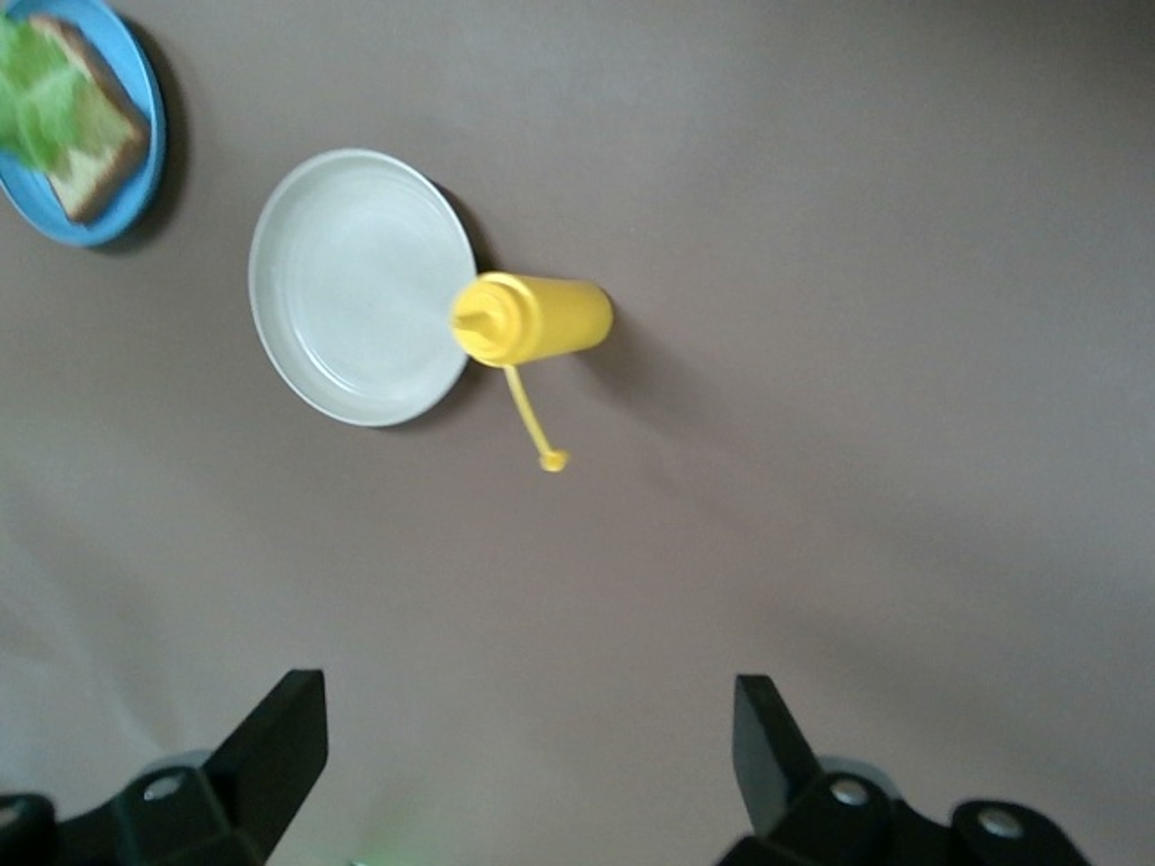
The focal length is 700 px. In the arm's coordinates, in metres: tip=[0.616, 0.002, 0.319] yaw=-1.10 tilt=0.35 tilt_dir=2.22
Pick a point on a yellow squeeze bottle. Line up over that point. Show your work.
Yellow squeeze bottle: pixel (511, 320)
Going straight down, the gripper lands at: (725, 442)
Offset right in the picture ≈ -0.084 m
Offset up in the picture ≈ 0.083 m
Picture right, in the arm's axes = (cos(yaw), sin(yaw)) = (cos(-1.10), sin(-1.10)) = (0.454, -0.891)
Picture up, in the arm's axes = (-sin(yaw), cos(yaw)) = (0.891, 0.454)
Move = offset right · picture right + offset up · picture up = -0.084 · (0.454, -0.891) + 0.083 · (0.891, 0.454) = (0.036, 0.113) m
Target = tip + move = (0.616, 0.002) + (0.036, 0.113) = (0.652, 0.115) m
Distance to move = √(0.036² + 0.113²) = 0.119 m
Lined up before moving (within 0.02 m)? 0.119 ≥ 0.02, so no
